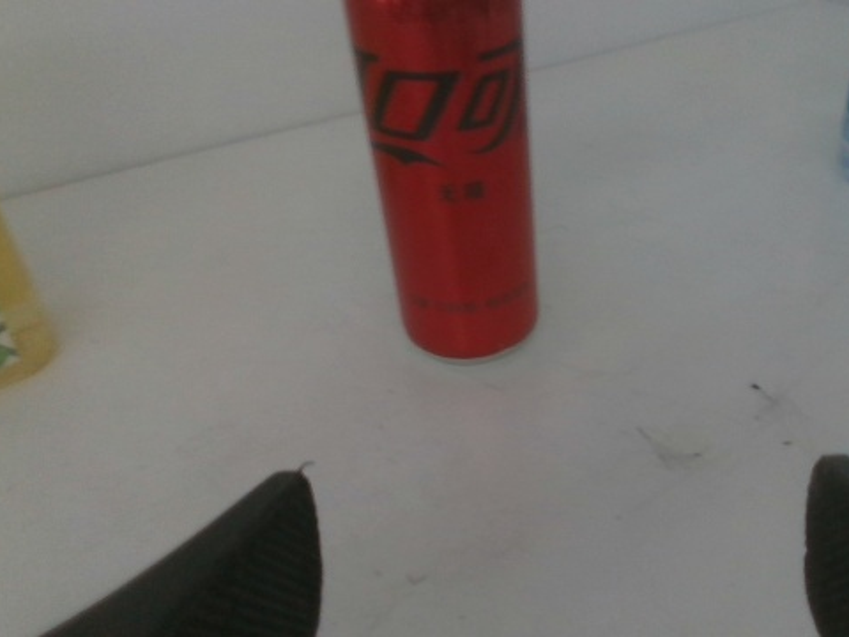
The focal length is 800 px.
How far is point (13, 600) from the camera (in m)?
0.24
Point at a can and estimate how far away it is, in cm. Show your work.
Position in the image: (448, 195)
Endpoints: (377, 181), (529, 173)
Apparent span = √((529 - 377)² + (181 - 173)²) = 152 px
Physical span ≈ 5.4 cm
Depth = focal length × physical span / apparent span = 800 × 5.4 / 152 = 28.4 cm
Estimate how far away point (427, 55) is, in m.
0.24
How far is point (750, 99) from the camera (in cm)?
54.8
